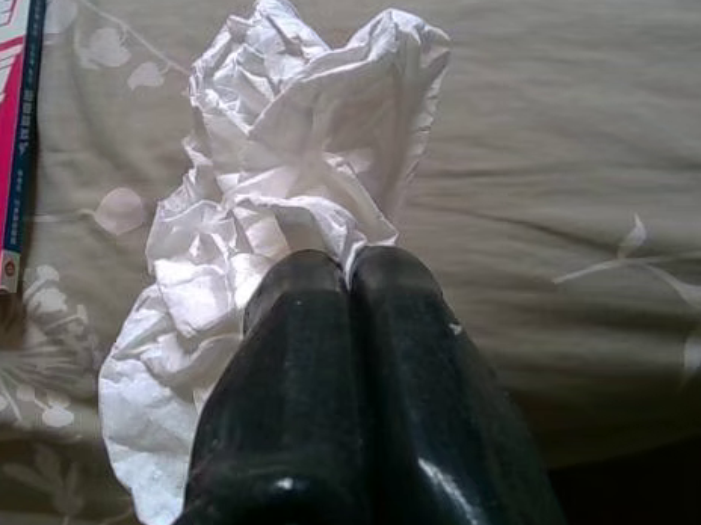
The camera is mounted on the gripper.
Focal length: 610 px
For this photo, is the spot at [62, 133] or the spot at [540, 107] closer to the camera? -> The spot at [62, 133]
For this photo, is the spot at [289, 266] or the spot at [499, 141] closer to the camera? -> The spot at [289, 266]
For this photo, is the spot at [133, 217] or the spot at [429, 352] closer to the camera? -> The spot at [429, 352]
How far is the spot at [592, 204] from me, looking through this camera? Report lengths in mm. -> 296 millimeters
